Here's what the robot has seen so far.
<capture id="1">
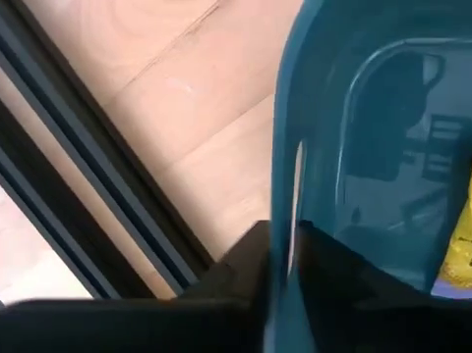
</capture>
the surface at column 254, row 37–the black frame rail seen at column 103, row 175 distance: 4.0 inches
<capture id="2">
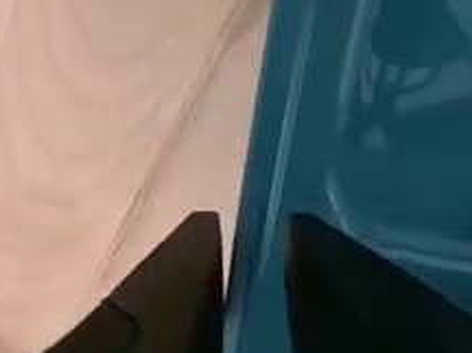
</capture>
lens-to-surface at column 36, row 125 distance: 7.2 inches
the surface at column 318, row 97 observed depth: 6.3 inches
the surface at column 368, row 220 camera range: 6.9 inches
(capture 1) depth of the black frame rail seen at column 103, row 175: 6.6 inches
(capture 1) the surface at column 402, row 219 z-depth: 5.3 inches
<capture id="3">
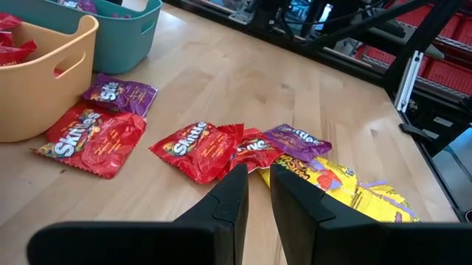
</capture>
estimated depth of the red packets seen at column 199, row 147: 9.4 inches
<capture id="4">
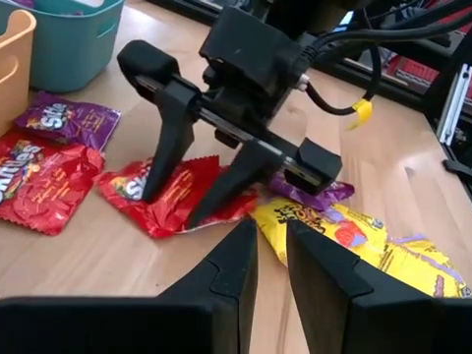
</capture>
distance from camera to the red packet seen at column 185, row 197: 9.4 inches
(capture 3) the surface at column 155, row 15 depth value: 13.0 inches
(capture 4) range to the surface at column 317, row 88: 21.0 inches
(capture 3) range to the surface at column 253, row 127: 11.4 inches
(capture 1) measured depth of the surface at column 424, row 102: 4.7 inches
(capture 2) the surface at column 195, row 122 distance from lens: 7.0 inches
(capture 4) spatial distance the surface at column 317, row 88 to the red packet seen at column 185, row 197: 14.9 inches
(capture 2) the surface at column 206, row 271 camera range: 3.2 inches
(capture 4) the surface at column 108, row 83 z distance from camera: 13.9 inches
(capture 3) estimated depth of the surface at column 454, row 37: 83.0 inches
